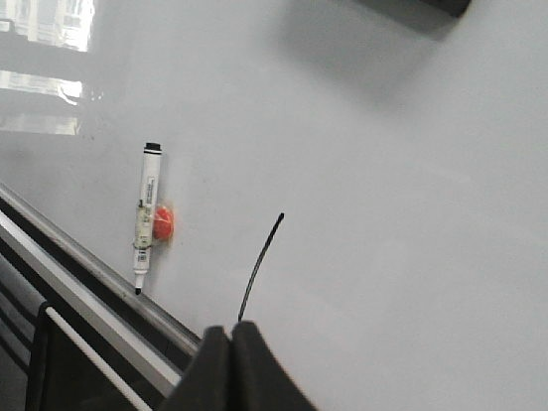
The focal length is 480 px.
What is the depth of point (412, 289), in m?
0.282
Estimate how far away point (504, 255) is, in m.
0.248
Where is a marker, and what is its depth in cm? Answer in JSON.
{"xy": [152, 159], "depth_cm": 41.1}
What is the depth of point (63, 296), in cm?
57.3
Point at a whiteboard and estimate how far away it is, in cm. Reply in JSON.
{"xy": [383, 123], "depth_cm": 28.8}
